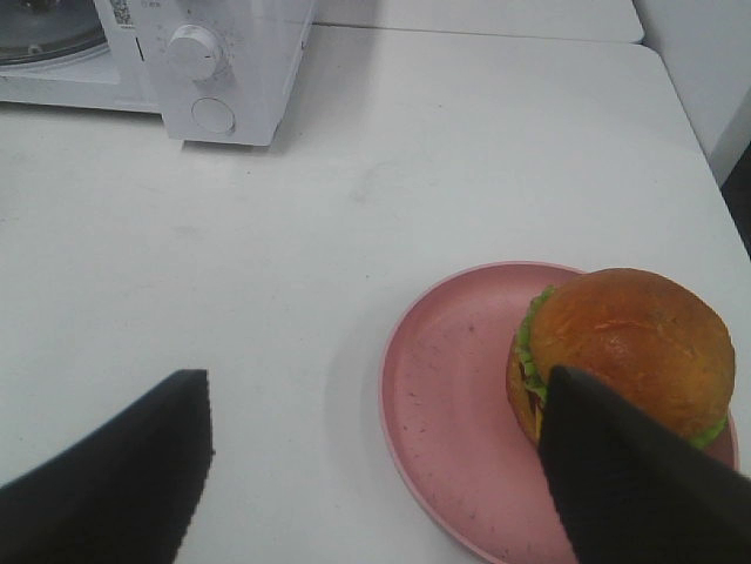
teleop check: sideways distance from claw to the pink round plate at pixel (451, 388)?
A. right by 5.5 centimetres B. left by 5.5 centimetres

A

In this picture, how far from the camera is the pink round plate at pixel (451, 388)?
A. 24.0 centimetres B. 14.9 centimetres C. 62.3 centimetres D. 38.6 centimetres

D

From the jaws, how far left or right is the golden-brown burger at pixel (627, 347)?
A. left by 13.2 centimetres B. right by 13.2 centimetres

B

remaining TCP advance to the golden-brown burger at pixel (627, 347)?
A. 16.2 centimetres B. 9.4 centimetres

A

